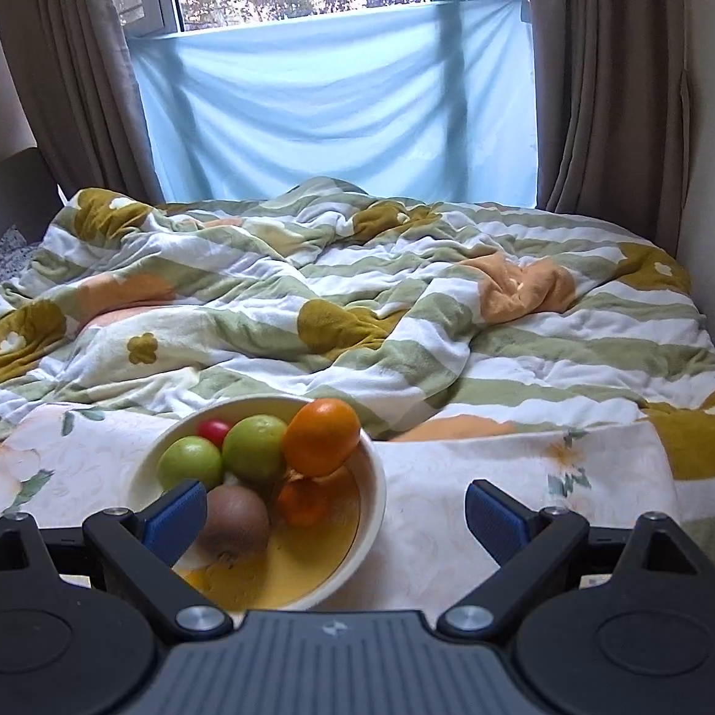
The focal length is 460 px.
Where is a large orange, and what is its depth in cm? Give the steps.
Location: (321, 436)
Endpoints: (296, 470), (346, 403)
Span in pixels = √((346 − 296)² + (470 − 403)²) = 84 px
Actual span ≈ 5.7 cm
Distance from the camera = focal length × actual span / span in pixels = 460 × 5.7 / 84 = 31.2 cm
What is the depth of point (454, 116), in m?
1.186
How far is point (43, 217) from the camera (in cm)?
135.5
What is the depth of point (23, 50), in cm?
101.3
